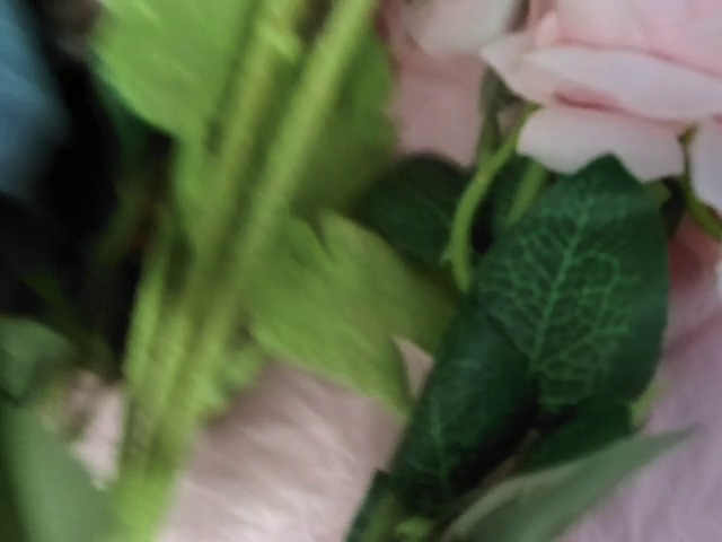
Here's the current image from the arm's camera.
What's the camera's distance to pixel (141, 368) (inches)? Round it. 4in
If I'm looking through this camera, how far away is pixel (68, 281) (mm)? 124mm
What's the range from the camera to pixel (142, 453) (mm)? 101mm
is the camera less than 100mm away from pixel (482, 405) yes
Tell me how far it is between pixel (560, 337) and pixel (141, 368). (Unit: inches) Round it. 3in
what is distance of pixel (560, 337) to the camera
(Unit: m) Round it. 0.08m
